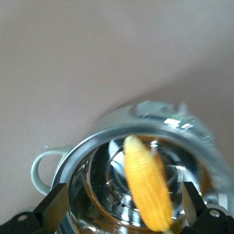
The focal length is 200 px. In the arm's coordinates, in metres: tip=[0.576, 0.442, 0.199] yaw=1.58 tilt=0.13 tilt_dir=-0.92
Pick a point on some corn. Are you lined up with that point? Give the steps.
Corn: at (148, 185)
Spot straight below the gripper: (137, 146)
Offset right in the image ≈ 0.013 m
Offset up in the image ≈ -0.057 m
Image right, in the arm's axes = (cos(yaw), sin(yaw)) = (cos(1.58), sin(1.58)) = (-0.009, 1.000)
Image up, in the arm's axes = (-sin(yaw), cos(yaw)) = (-1.000, -0.009)
Move = offset right · image right + offset up · image up = 0.013 · (-0.009, 1.000) + (-0.057) · (-1.000, -0.009) = (0.057, 0.014) m
Goal = tip + move = (0.576, 0.442) + (0.057, 0.014) = (0.633, 0.456) m
Distance to move = √(0.057² + 0.014²) = 0.059 m
Lined up (within 0.02 m)? 0.059 ≥ 0.02, so no
